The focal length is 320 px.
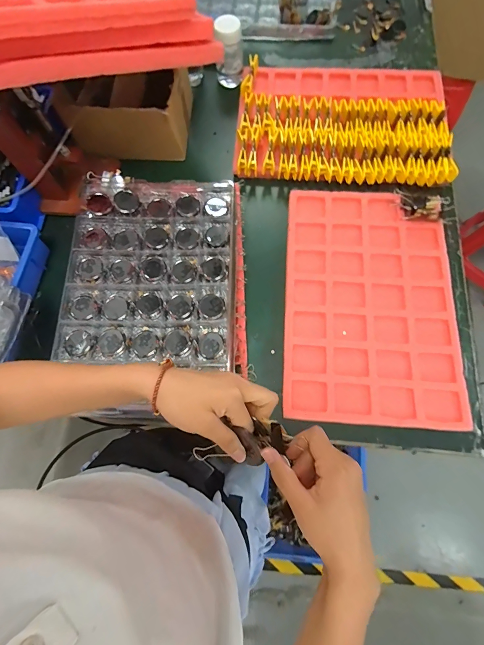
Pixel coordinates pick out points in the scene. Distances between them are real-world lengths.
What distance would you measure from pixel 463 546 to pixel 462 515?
10.7 cm

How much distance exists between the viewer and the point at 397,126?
29.20 inches

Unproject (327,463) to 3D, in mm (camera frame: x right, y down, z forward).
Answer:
(74, 123, 281)

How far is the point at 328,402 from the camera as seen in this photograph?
0.59 meters

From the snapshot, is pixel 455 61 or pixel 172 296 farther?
pixel 455 61

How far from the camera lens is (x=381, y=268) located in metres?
0.68

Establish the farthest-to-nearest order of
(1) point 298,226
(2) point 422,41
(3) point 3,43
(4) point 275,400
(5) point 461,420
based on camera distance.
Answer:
1. (2) point 422,41
2. (1) point 298,226
3. (5) point 461,420
4. (3) point 3,43
5. (4) point 275,400

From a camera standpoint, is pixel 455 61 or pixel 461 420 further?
pixel 455 61

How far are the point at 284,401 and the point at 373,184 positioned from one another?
21.06 inches

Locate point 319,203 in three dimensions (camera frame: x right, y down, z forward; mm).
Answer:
(174, -270, 731)

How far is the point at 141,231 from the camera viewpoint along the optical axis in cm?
62.7

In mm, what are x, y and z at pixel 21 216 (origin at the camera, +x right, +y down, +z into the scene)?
(-477, -230, 699)

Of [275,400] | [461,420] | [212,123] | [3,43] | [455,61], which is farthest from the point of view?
[455,61]

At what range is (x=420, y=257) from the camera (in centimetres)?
68.2

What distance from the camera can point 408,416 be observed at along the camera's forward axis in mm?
580

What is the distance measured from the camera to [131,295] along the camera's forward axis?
23.18 inches

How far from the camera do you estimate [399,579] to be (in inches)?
47.41

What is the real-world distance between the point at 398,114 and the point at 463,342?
1.771ft

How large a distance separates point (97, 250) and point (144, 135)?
29.5cm

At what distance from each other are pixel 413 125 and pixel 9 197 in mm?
896

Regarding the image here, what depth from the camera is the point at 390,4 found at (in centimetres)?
96.5

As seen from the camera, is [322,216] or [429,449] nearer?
[429,449]

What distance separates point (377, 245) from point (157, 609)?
69.1 cm
